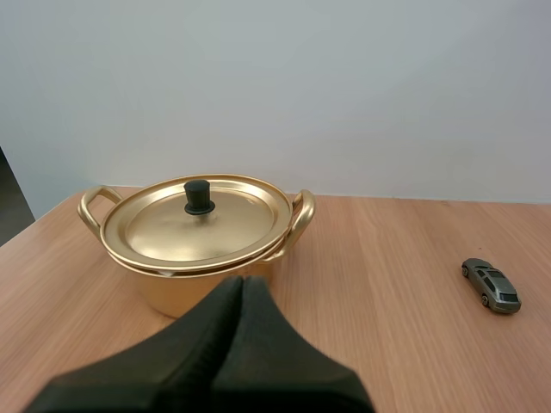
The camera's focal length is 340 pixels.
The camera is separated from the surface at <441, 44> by 0.391 m.
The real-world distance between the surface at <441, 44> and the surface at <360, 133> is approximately 0.138 m.
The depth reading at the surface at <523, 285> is 0.331 m.
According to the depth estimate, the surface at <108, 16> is 0.396 m from the camera.
